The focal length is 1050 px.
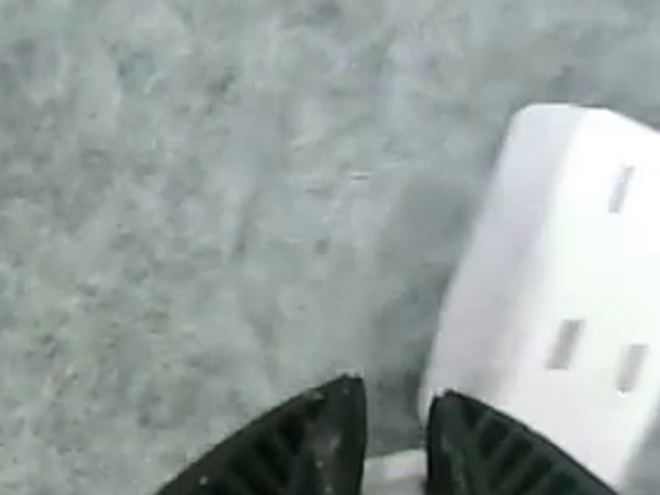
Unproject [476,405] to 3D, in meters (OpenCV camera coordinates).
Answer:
(0.018, 0.019, 0.129)

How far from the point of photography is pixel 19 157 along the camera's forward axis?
0.435 ft

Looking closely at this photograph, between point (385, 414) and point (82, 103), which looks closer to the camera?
point (82, 103)

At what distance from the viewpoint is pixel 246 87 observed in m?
0.137

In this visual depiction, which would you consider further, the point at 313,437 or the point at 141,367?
the point at 141,367

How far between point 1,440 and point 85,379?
0.49 inches

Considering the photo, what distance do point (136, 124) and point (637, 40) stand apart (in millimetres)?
72

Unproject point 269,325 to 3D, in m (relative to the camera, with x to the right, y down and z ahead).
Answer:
(-0.008, 0.011, 0.146)

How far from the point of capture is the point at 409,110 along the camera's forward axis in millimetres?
144

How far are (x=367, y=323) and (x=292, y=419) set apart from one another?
3.3 centimetres

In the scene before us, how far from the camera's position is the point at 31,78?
0.130m

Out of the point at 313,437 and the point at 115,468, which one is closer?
the point at 313,437

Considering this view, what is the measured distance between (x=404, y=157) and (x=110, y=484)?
59 mm

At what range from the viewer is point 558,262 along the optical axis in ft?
0.445

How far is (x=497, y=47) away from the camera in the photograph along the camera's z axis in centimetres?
14.5

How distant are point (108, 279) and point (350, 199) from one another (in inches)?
1.30

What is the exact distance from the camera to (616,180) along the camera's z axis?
0.135 meters

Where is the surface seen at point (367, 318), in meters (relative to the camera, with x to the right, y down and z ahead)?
(0.005, 0.010, 0.150)

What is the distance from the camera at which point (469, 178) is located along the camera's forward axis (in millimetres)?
149

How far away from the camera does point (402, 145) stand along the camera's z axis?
0.145 metres
